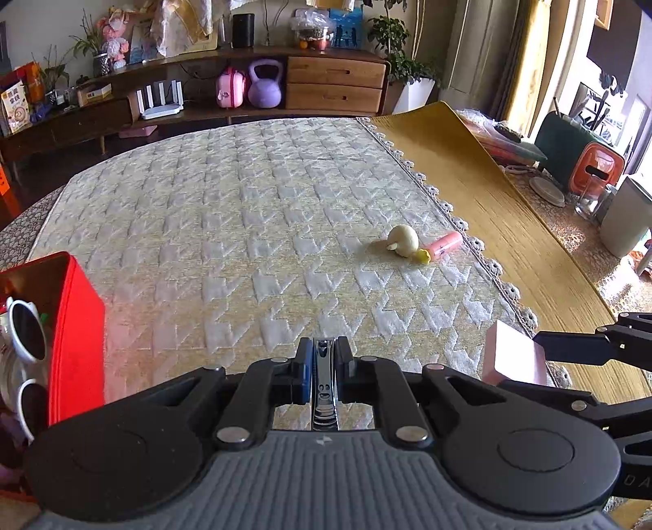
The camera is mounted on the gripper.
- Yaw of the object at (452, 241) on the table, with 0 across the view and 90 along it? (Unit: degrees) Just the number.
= 35
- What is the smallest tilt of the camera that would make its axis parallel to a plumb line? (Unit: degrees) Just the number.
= 43
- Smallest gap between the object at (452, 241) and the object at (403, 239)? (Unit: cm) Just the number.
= 0.9
